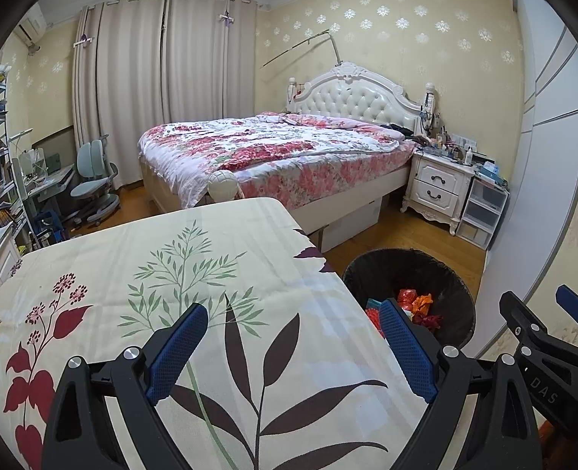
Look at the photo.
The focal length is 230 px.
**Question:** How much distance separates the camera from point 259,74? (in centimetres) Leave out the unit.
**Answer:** 291.1

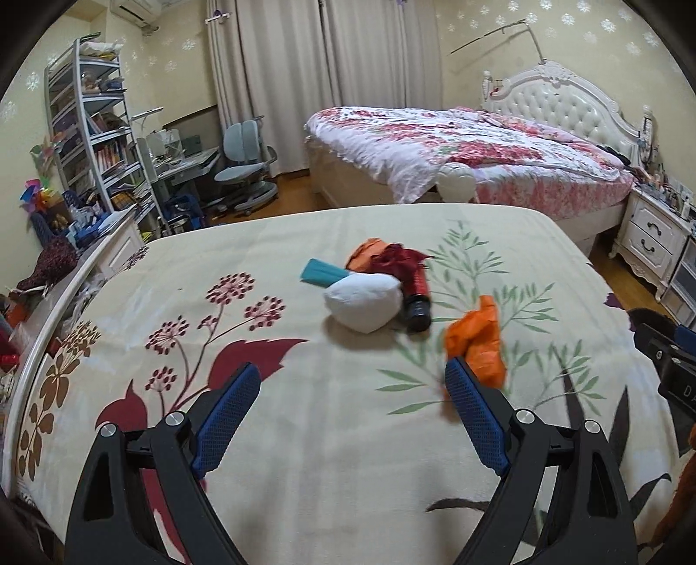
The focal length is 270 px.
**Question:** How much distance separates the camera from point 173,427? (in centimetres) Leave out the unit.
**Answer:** 6.2

